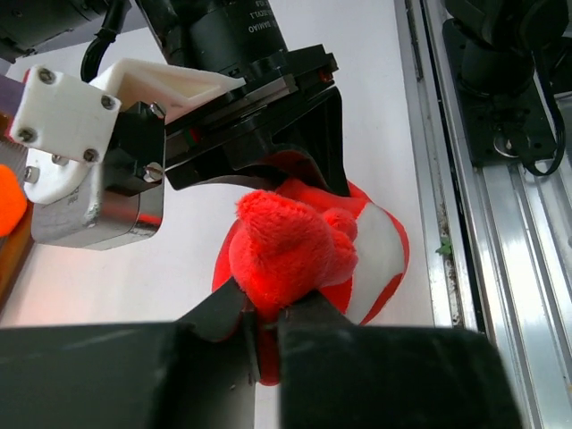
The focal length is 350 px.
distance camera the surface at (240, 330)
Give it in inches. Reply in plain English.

Measured from the camera, the surface at (240, 330) is 2.8 in away.

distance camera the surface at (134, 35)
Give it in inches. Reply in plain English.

Measured from the camera, the surface at (134, 35) is 23.6 in away.

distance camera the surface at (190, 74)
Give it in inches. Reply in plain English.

Measured from the camera, the surface at (190, 74) is 4.8 in away.

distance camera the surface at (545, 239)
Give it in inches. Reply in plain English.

Measured from the camera, the surface at (545, 239) is 11.4 in away.

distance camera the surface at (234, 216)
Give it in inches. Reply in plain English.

Measured from the camera, the surface at (234, 216) is 15.1 in away.

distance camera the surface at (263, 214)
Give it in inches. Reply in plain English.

Measured from the camera, the surface at (263, 214) is 3.2 in away.

